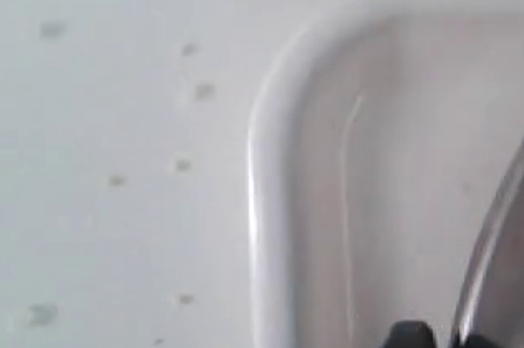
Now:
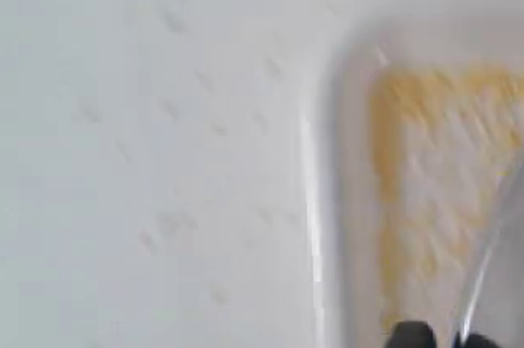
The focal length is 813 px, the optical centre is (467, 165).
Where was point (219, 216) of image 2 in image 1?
[196, 325]
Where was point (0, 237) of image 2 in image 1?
out of view
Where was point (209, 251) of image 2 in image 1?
out of view
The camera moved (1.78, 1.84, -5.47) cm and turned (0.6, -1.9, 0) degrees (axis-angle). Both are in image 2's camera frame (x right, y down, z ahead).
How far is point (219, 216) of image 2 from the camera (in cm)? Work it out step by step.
Match in image 1: (196, 325)
Lens distortion: small
Corrected for the turn = (196, 325) rotated by (-0.6, 1.9, 0) degrees = (225, 332)
Parallax in y = 332 - 216 = 116 px
Pixels from centre = 332 - 165 = 167 px
Depth = (focal length · move down - pixels from centre · move ahead) / parallax = (813 · 1.84 - 167 · (-5.47)) / 116 = (1495.92 - (-913.49)) / 116 = 2409.41 / 116 = 20.8 cm
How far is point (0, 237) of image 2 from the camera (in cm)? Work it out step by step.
Match in image 1: out of view, so can't triangulate
Estimated depth ≈ 19.3 cm
